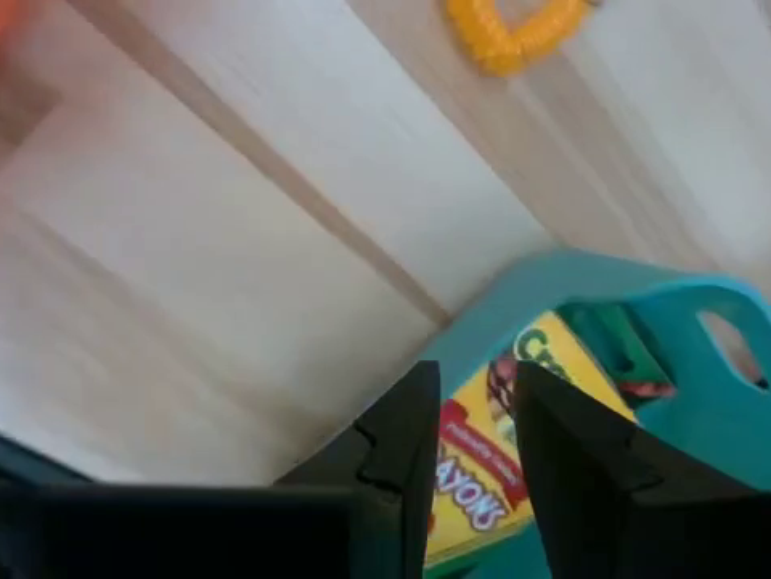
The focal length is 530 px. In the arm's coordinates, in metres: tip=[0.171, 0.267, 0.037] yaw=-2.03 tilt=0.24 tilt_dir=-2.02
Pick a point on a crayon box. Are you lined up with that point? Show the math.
Crayon box: at (476, 473)
Going straight down, the gripper lands at: (423, 294)
Gap right in the picture ≈ 0.014 m
Gap up in the picture ≈ -0.056 m
Picture right, in the arm's axes = (cos(yaw), sin(yaw)) = (cos(-2.03), sin(-2.03)) = (-0.443, -0.896)
Picture up, in the arm's axes = (-sin(yaw), cos(yaw)) = (0.896, -0.443)
Move = gap right * picture right + gap up * picture up = 0.014 * (-0.443, -0.896) + (-0.056) * (0.896, -0.443) = (-0.056, 0.012) m
Target = tip + move = (0.171, 0.267) + (-0.056, 0.012) = (0.115, 0.279) m
Length of the move = sqrt((-0.056)^2 + 0.012^2) = 0.057 m
Lined up (within 0.02 m)? 0.057 >= 0.02, so no
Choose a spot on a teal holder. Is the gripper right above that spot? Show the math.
Teal holder: at (717, 420)
Going straight down, the gripper lands at: (423, 294)
Gap right in the picture ≈ 0.083 m
Gap up in the picture ≈ -0.035 m
Picture right, in the arm's axes = (cos(yaw), sin(yaw)) = (cos(-2.03), sin(-2.03)) = (-0.443, -0.896)
Picture up, in the arm's axes = (-sin(yaw), cos(yaw)) = (0.896, -0.443)
Move = gap right * picture right + gap up * picture up = 0.083 * (-0.443, -0.896) + (-0.035) * (0.896, -0.443) = (-0.068, -0.059) m
Target = tip + move = (0.171, 0.267) + (-0.068, -0.059) = (0.103, 0.208) m
Length of the move = sqrt((-0.068)^2 + (-0.059)^2) = 0.090 m
Lined up (within 0.02 m)? 0.090 >= 0.02, so no
